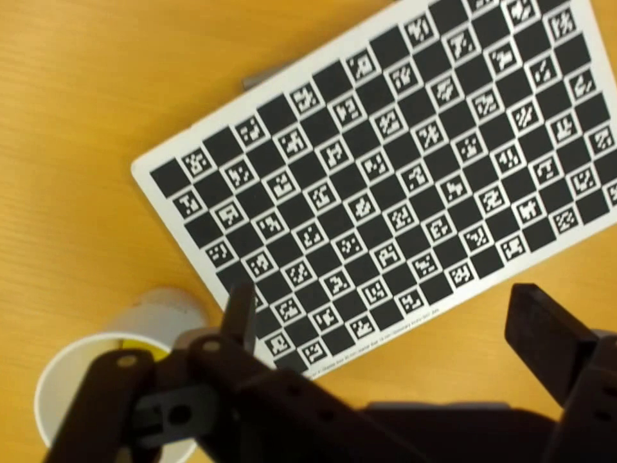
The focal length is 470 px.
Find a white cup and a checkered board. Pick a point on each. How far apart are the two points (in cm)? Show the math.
White cup: pixel (168, 314), depth ≈ 28.8 cm
Checkered board: pixel (422, 161), depth ≈ 31.2 cm
Difference across the image ≈ 18.9 cm
Depth difference = 31.2 − 28.8 = 2.4 cm
Straight-line distance = √(difference across the image² + depth difference²) = √(18.9² + 2.4²) = 19.1 cm
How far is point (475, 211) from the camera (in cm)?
32.4
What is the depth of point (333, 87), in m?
0.30
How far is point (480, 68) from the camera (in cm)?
29.7
